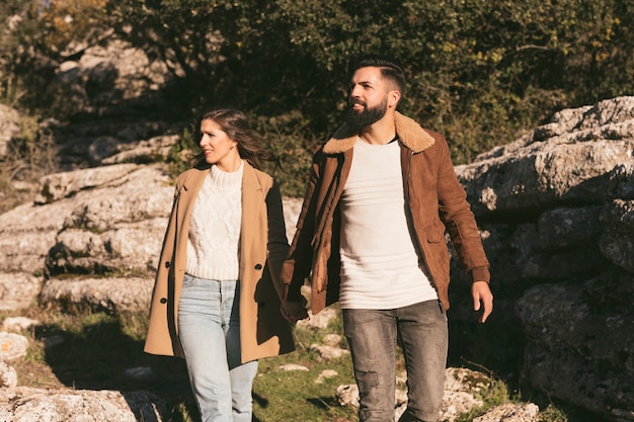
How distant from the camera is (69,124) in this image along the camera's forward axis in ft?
69.9

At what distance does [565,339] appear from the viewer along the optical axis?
575cm

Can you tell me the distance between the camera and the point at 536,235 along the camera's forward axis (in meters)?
6.84

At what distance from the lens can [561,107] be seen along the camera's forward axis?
12.9m

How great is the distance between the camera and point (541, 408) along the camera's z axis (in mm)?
5723

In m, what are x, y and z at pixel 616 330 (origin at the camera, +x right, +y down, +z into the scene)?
(2.27, 0.91, 5.42)

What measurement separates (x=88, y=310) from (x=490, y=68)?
8.02 m

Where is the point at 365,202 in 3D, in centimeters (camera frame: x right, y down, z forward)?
(27, -5, 407)

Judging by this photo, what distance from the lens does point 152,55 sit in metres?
18.1

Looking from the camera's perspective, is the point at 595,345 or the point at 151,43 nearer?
the point at 595,345

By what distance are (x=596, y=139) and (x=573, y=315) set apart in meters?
1.78

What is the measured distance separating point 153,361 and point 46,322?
2543 mm

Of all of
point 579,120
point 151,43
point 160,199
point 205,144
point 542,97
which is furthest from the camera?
point 151,43

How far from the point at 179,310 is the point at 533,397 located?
3092mm

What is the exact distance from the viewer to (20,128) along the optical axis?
64.8ft

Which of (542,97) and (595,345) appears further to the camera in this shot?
(542,97)

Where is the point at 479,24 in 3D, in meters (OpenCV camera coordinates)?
(2.89, -3.31, 12.70)

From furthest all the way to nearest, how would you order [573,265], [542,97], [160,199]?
[542,97] → [160,199] → [573,265]

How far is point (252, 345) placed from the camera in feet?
15.4

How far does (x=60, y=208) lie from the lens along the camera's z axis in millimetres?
12219

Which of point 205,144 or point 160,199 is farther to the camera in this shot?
point 160,199

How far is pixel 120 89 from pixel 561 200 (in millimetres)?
18399

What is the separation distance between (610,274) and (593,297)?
0.77 ft
